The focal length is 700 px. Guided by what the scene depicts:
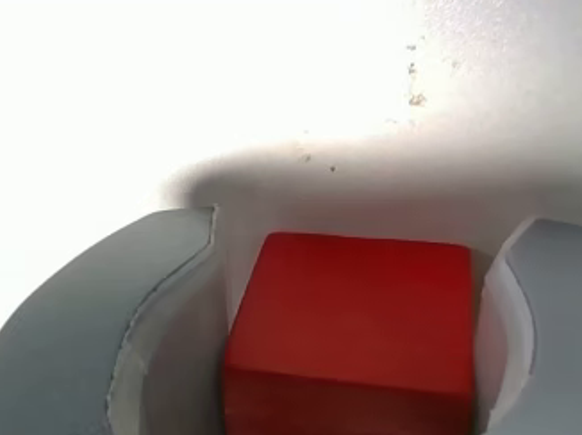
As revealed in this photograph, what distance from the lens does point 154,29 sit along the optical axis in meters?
0.126

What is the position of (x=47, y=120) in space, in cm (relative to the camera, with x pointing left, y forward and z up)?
(5.0, 14.0, 2.0)

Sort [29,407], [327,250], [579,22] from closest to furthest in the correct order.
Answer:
[29,407], [579,22], [327,250]

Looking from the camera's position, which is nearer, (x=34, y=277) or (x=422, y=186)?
(x=422, y=186)

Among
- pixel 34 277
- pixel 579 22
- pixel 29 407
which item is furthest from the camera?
pixel 34 277

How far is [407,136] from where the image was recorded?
0.421 feet

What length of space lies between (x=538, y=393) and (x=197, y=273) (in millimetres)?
49

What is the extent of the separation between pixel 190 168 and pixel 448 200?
0.050 m

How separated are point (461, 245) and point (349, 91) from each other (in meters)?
0.037

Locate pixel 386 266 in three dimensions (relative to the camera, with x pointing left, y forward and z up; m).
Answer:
(-0.017, 0.130, -0.009)

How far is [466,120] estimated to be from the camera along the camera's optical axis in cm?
12.5

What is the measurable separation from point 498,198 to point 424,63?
2.9 cm

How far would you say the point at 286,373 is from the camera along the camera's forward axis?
0.356 ft

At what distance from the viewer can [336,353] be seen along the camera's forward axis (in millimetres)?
112

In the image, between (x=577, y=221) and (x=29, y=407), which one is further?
(x=577, y=221)

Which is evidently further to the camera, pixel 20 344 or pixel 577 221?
pixel 577 221

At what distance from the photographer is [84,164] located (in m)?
0.144

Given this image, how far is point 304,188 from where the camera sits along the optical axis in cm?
13.8

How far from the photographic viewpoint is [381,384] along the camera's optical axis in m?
0.106

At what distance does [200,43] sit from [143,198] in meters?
0.037

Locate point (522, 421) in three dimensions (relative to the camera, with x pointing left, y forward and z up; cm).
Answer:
(-2.2, 6.9, -2.0)

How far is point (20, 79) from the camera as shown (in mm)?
136

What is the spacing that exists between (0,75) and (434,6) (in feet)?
0.271
